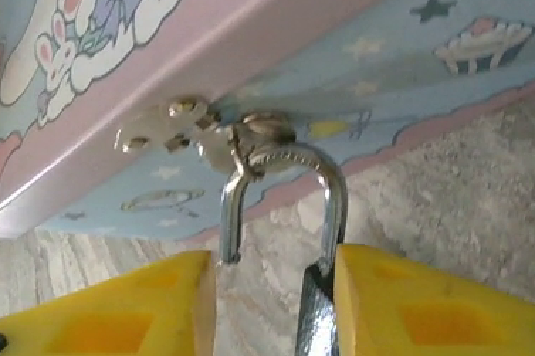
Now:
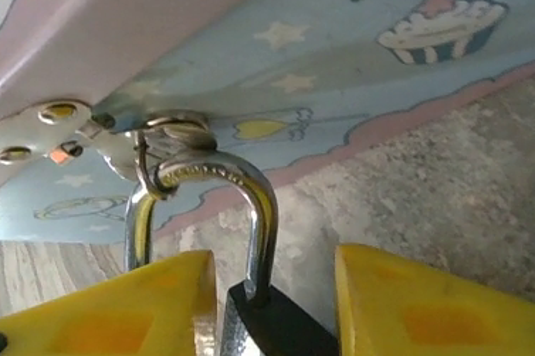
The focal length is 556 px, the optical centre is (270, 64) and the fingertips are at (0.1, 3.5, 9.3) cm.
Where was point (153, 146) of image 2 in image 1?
[243, 140]
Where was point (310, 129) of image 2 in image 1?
[366, 130]
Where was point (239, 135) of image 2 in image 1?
[309, 134]
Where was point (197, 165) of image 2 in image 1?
[282, 153]
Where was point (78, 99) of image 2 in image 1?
[202, 97]
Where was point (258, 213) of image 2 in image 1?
[334, 196]
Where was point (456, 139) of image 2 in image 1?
[484, 140]
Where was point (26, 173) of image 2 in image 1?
[135, 163]
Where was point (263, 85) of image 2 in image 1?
[339, 89]
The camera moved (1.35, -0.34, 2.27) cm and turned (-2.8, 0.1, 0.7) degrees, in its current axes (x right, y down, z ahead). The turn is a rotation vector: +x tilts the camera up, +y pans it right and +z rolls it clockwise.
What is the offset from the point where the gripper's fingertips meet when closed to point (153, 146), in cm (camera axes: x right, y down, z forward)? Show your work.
In image 1: (243, 140)
Lens distortion: small
Corrected for the turn = (243, 140) rotated by (2.8, -0.1, -0.7) degrees = (243, 113)
Disparity in x = 243 − 153 = 90 px
Pixels from centre = 243 − 270 = -27 px
Depth = (focal length × move right − pixels from centre × move ahead) / disparity = (556 × 1.35 − (-27) × 2.27) / 90 = (750.6 − (-61.29)) / 90 = 811.89 / 90 = 9.0 cm
Right of the camera = (x − centre x) × depth / focal length = (153 − 270) × 9.0 / 556 = -1.9 cm
Down from the camera = (y − centre y) × depth / focal length = (146 − 64) × 9.0 / 556 = 1.3 cm
From the fingertips = (right, down, depth) − fingertips = (-1.9, 1.3, 9.0) − (0.1, 3.5, 9.3) = (-2.0, -2.2, -0.3) cm
Between the fingers? no
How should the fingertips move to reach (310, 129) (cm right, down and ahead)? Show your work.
In image 1: (366, 130)
Lens distortion: small
Corrected for the turn = (366, 130) rotated by (2.8, -0.1, -0.7) degrees = (365, 101)
Disparity in x = 365 − 310 = 55 px
Pixels from centre = 365 − 270 = 95 px
Depth = (focal length × move right − pixels from centre × move ahead) / disparity = (556 × 1.35 − 95 × 2.27) / 55 = (750.6 − 215.65) / 55 = 534.95 / 55 = 9.7 cm
Right of the camera = (x − centre x) × depth / focal length = (310 − 270) × 9.7 / 556 = 0.7 cm
Down from the camera = (y − centre y) × depth / focal length = (129 − 64) × 9.7 / 556 = 1.1 cm
From the fingertips = (right, down, depth) − fingertips = (0.7, 1.1, 9.7) − (0.1, 3.5, 9.3) = (0.6, -2.4, 0.4) cm
Between the fingers? no
